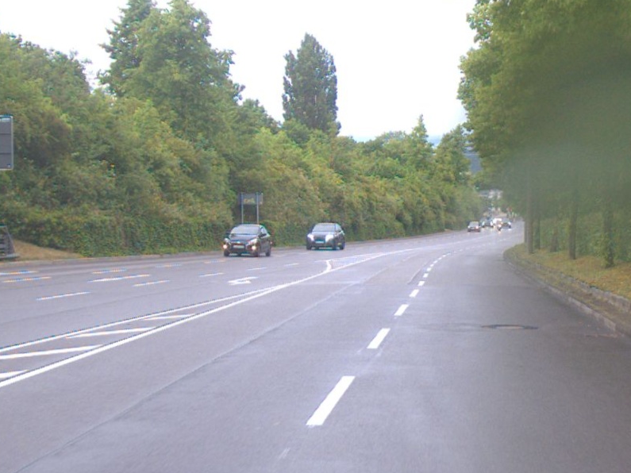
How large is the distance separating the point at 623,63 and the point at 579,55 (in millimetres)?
4030

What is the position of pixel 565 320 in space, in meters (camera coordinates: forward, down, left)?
(20.54, 1.30, -4.05)

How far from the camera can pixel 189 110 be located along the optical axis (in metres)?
73.7

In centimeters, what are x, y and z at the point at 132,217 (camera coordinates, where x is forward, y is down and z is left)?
(5450, -77, 748)

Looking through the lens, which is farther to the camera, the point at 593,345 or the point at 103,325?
the point at 103,325

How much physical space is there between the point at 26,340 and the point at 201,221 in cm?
4729

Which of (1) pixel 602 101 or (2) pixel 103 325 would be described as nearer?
(2) pixel 103 325

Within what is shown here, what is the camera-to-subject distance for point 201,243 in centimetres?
6302

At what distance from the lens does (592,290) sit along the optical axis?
2657cm

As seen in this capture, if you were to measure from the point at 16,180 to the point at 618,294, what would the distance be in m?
30.8

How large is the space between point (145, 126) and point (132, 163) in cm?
1310

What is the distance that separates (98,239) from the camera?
4996cm

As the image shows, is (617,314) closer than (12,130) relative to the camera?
Yes

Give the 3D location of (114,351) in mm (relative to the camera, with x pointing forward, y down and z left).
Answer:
(15386, 1270, 2311)

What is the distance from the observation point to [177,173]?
63078 mm

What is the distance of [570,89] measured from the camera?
2567 cm

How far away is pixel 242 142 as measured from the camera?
3190 inches

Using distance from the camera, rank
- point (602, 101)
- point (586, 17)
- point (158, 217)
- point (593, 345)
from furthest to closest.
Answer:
point (158, 217) > point (602, 101) > point (586, 17) > point (593, 345)

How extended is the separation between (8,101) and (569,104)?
89.7ft

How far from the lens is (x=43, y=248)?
47.4 metres

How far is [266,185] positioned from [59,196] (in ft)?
96.2

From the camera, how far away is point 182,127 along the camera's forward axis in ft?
242

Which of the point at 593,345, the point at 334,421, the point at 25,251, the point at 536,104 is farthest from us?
the point at 25,251
